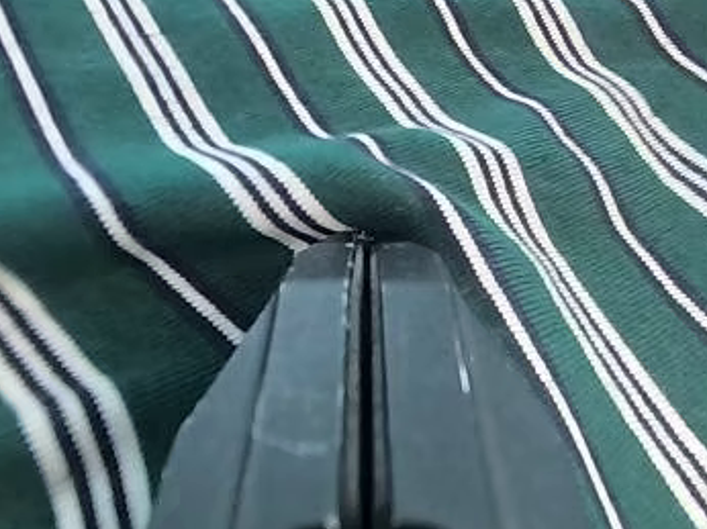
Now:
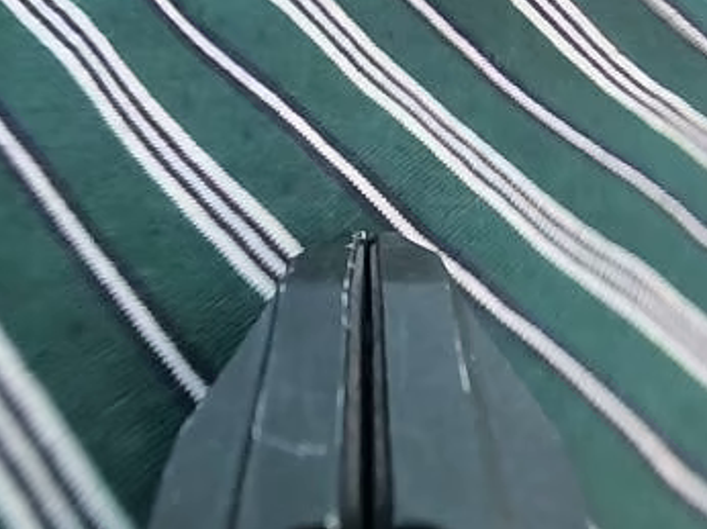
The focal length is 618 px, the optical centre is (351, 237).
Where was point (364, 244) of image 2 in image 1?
on the gripper
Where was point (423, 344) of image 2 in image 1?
on the gripper
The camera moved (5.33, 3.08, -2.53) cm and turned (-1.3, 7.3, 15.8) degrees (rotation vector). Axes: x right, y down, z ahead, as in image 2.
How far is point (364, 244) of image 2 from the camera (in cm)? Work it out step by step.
Match in image 1: it moves with the camera, so can't triangulate
Estimated depth ≈ 8.2 cm
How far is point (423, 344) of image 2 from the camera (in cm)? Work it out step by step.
Match in image 1: it moves with the camera, so can't triangulate
Estimated depth ≈ 6.5 cm
